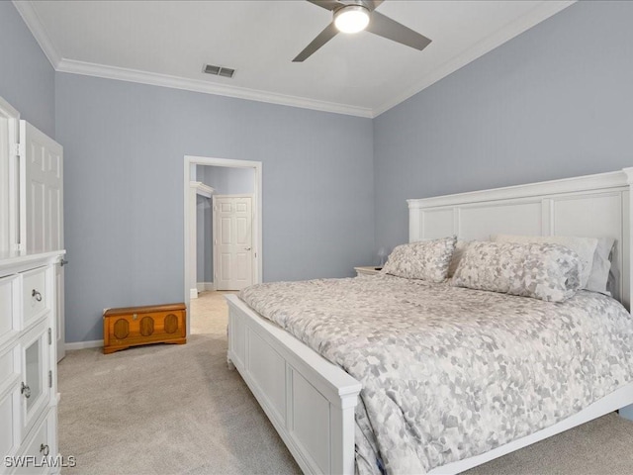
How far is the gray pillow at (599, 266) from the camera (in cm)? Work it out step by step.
Edge pixels: (609, 237), (597, 292)
Actual size ≈ 35.7 cm
Size in pixels = √((609 − 597)² + (292 − 237)²) = 56 px
Focal length ≈ 350 px
Distance = focal length × actual size ÷ size in pixels = 350 × 35.7 ÷ 56 = 223.1 cm
